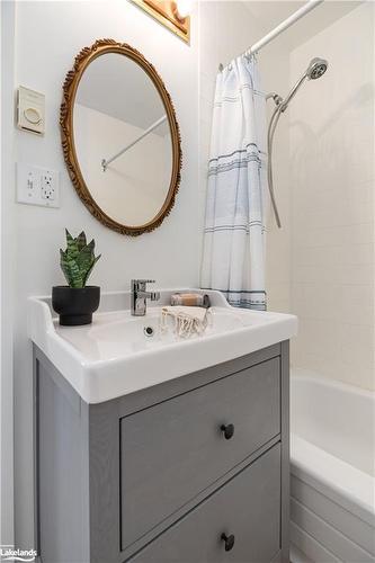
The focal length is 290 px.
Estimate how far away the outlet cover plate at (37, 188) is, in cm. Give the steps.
Edge pixels: (37, 166), (37, 206)
True size ≈ 11.6 cm
Size in pixels = 206 - 166 = 40 px
Distance from the camera = focal length · true size / size in pixels = 290 · 11.6 / 40 = 84.1 cm
